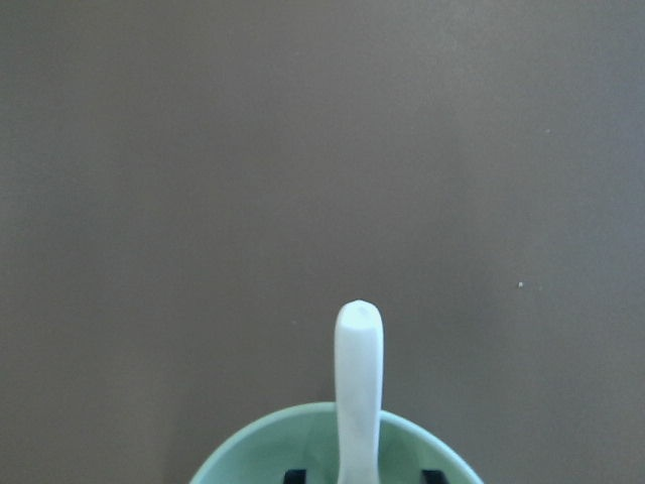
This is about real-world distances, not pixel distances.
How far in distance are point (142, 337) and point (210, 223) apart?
0.07m

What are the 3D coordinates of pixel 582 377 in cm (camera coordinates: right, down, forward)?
(11.9, 6.3, 21.4)

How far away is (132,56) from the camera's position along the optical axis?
0.28 metres

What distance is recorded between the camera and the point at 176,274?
254mm

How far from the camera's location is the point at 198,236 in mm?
255

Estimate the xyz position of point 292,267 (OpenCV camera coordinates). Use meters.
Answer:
(-0.016, 0.014, 0.244)

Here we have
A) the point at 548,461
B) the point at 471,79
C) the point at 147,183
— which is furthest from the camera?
the point at 147,183

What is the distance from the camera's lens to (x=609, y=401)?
211mm

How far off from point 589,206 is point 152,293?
228 millimetres

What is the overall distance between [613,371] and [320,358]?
0.444 feet

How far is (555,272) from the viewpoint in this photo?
223mm

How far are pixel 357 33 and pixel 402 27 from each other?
0.03m

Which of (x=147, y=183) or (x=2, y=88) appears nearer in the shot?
(x=147, y=183)

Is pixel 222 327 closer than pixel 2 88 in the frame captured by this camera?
Yes

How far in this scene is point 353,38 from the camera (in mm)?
258

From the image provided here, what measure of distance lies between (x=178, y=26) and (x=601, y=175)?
0.25 metres

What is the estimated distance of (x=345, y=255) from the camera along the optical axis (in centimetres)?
24.0

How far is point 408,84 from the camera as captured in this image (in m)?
0.25

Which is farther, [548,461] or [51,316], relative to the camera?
[51,316]

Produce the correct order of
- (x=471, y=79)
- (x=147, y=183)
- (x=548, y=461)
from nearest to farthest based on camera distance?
(x=548, y=461), (x=471, y=79), (x=147, y=183)

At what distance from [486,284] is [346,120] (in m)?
0.11

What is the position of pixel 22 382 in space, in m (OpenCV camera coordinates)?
(-0.168, 0.079, 0.259)

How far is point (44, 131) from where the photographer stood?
0.28 metres
